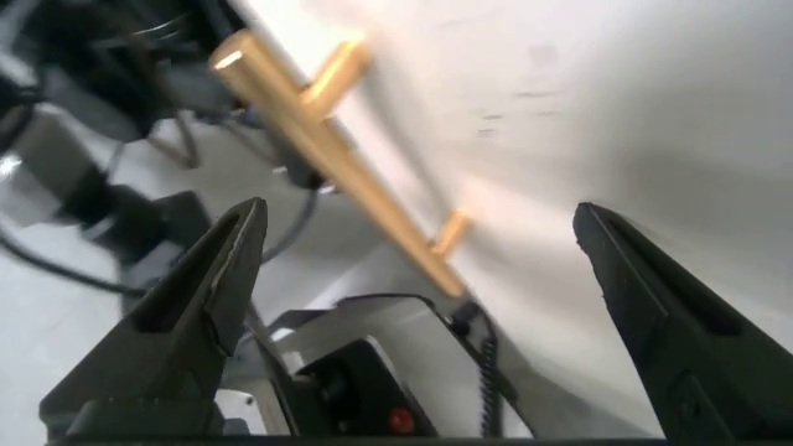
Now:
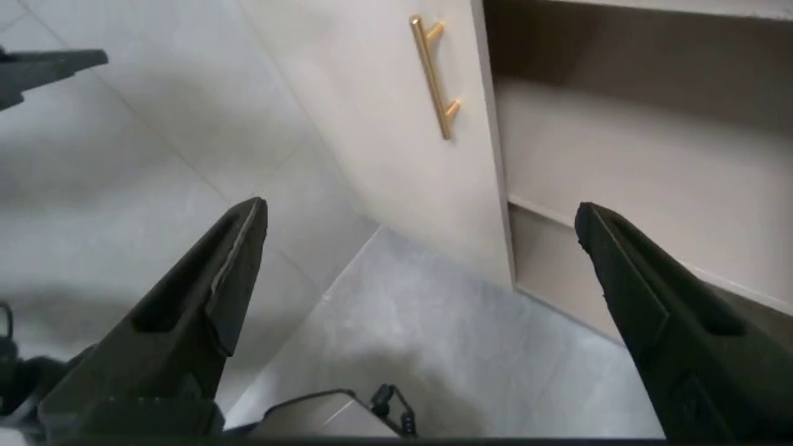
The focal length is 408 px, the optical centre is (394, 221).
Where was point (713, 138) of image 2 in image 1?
out of view
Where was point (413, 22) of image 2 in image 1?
out of view
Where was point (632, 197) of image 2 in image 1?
out of view
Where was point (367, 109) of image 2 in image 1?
out of view
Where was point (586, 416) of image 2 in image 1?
out of view
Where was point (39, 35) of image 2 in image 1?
out of view
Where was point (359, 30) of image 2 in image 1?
out of view
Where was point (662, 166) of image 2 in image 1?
out of view
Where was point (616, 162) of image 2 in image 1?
out of view
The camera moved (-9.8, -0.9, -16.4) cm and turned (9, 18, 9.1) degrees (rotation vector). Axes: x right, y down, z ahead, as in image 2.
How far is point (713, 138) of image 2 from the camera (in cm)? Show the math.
Same point in image 1: out of view, so can't triangulate
Depth by eye ≈ 55.0 cm
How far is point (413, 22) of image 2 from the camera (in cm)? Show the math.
Same point in image 1: out of view, so can't triangulate
Depth by eye ≈ 35.6 cm
